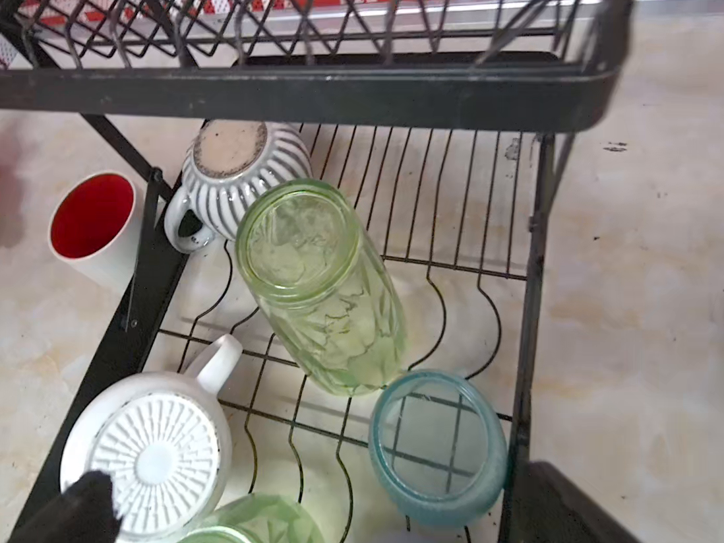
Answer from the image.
the white mug at pixel (93, 225) L/R: left
